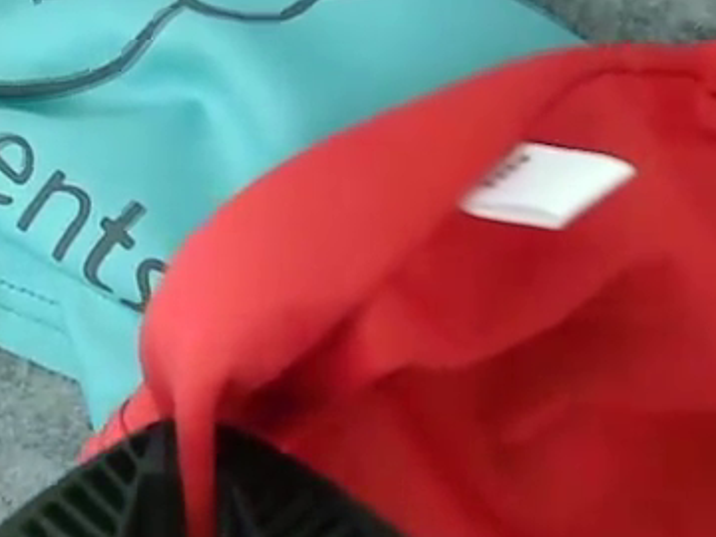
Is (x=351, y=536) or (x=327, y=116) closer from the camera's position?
(x=351, y=536)

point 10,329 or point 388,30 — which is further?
point 10,329

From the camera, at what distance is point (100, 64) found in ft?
0.556

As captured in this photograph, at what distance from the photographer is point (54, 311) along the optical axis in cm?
19.0

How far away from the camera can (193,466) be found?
12.2 centimetres

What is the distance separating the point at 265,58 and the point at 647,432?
9.8cm

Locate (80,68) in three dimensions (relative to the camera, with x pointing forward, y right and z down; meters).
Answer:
(0.171, -0.054, -0.039)

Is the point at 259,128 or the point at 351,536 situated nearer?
the point at 351,536

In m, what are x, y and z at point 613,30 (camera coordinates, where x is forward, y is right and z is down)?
(0.207, 0.055, -0.052)

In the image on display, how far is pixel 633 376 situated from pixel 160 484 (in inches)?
3.83

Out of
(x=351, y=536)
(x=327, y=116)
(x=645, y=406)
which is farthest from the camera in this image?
(x=645, y=406)

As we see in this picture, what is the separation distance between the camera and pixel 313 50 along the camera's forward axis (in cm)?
15.7

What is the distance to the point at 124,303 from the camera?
0.154m

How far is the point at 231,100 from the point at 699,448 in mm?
108

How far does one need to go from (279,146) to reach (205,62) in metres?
0.022

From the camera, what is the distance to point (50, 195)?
6.07 inches

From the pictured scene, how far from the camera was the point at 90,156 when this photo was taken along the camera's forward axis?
0.156m

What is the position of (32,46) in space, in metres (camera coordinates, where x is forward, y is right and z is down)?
(0.176, -0.065, -0.045)

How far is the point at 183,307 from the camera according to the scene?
124mm

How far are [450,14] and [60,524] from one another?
108 mm

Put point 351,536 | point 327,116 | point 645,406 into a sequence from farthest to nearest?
point 645,406 > point 327,116 > point 351,536

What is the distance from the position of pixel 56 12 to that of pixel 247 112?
0.175 ft

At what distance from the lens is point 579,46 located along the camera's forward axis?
0.162 meters
